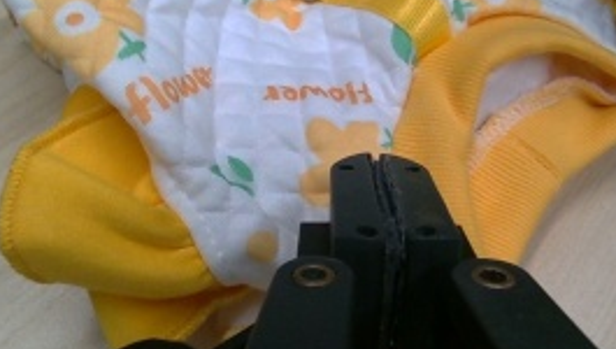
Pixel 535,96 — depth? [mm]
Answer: 154 mm
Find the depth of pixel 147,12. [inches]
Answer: 4.8 in
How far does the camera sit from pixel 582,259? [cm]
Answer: 15.2 cm
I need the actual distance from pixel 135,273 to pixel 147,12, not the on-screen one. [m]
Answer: 0.062 m
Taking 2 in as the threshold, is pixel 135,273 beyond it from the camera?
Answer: yes
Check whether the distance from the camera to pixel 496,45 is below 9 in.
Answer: yes
